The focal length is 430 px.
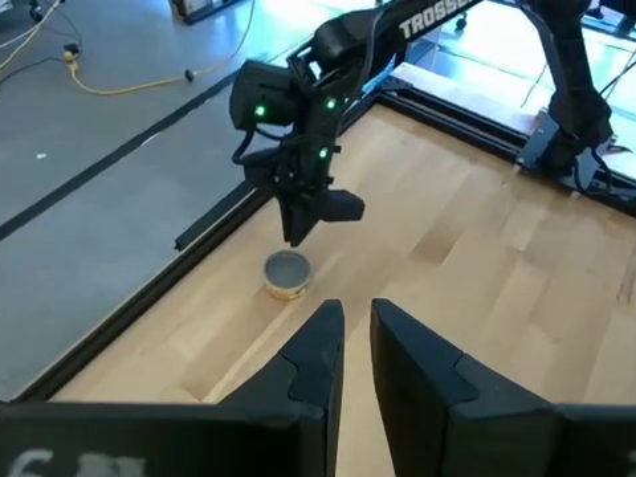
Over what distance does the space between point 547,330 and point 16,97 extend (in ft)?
8.71

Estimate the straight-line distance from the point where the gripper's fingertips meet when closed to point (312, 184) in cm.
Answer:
43.0

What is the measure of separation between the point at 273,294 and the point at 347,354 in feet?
0.44

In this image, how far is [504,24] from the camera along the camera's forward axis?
301.8 cm

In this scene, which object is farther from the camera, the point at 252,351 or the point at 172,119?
the point at 172,119

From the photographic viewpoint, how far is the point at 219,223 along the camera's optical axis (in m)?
0.67

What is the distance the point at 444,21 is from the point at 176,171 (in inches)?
65.11

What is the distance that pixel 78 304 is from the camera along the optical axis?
1.51 m

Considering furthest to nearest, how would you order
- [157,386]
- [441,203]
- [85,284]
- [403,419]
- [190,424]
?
[85,284], [441,203], [157,386], [403,419], [190,424]

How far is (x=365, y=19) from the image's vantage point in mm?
472

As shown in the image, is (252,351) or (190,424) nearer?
(190,424)

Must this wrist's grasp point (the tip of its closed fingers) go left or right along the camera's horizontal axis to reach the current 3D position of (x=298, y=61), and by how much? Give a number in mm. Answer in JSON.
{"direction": "left", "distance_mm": 31}

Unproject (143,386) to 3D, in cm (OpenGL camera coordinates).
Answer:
(-21.5, -18.2, -52.1)

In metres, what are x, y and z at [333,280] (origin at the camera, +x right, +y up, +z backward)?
(0.022, -0.061, -0.629)

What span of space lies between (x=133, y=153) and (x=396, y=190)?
163.2cm

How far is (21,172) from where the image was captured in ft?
6.23

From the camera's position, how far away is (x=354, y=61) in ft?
1.54

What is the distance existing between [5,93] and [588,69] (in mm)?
2668

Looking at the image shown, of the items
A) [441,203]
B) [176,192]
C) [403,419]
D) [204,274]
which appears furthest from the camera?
[176,192]

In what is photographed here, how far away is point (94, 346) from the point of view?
21.20 inches

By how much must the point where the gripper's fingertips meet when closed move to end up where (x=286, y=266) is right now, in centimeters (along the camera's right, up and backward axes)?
(-5.3, -2.1, -50.4)

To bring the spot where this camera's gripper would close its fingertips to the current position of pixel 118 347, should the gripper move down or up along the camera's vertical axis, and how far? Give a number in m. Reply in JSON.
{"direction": "down", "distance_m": 0.122}

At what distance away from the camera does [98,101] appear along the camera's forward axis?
222.5cm

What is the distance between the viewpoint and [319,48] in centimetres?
47.8

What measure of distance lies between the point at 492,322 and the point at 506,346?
1.47 inches

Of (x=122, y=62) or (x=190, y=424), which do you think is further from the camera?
(x=122, y=62)

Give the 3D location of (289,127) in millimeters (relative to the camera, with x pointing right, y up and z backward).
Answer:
(-36, 140, -542)
